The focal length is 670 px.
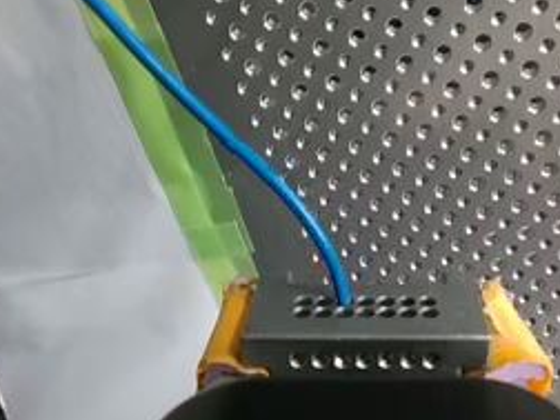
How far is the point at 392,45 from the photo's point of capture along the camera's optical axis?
34.1 cm

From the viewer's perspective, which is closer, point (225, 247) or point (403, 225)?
point (403, 225)

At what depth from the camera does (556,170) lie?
35.8cm

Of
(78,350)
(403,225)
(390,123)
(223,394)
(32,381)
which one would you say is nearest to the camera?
(223,394)

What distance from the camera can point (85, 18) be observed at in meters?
0.38

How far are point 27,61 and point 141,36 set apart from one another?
0.08m

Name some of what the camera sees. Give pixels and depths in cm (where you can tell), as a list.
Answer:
- dark connector (367,318): 11.2 cm
- blue cable (212,130)

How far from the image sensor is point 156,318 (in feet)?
1.65

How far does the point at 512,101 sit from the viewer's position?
34.2 centimetres

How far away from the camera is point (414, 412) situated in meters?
0.08

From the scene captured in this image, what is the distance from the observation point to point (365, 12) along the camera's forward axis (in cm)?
33.7

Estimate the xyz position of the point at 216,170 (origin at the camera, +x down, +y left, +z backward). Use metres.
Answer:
(-0.024, 0.038, -0.410)

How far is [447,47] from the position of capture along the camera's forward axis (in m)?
0.34

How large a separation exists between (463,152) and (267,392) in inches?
12.04

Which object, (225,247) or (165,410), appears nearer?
(225,247)

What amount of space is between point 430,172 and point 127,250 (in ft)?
0.71

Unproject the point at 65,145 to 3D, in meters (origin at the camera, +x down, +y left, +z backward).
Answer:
(-0.040, 0.133, -0.436)
